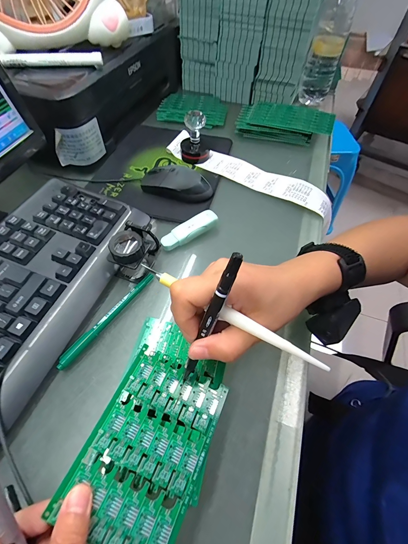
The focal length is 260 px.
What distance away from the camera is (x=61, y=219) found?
342mm

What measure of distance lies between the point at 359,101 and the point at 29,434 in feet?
5.638

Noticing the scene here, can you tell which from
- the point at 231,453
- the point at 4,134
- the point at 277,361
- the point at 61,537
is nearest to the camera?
the point at 61,537

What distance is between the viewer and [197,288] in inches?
6.88

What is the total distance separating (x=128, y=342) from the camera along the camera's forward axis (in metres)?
0.288

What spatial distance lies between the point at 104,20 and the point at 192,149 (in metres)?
0.231

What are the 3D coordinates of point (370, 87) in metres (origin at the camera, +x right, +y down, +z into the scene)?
(0.768, -0.849, 1.218)

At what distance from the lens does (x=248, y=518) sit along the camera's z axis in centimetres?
20.8

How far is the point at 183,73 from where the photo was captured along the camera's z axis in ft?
2.088

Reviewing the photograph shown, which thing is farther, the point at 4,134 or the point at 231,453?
the point at 4,134

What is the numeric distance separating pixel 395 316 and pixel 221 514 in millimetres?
484

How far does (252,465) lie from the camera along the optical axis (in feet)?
0.751

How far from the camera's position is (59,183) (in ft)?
1.264

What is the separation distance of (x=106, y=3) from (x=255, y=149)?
332 millimetres

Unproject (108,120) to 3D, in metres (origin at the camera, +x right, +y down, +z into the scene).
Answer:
(-0.165, -0.262, 0.452)

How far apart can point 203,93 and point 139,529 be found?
30.58 inches

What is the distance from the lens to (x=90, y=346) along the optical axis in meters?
0.283

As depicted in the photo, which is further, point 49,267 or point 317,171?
point 317,171

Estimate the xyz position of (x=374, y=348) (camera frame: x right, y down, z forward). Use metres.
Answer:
(0.471, 0.211, 0.726)

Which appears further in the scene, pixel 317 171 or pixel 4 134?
pixel 317 171

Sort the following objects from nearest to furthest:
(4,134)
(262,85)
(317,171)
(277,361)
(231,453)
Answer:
1. (231,453)
2. (277,361)
3. (4,134)
4. (317,171)
5. (262,85)

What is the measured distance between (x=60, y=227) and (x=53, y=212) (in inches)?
1.13

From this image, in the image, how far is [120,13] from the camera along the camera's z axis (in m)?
0.420
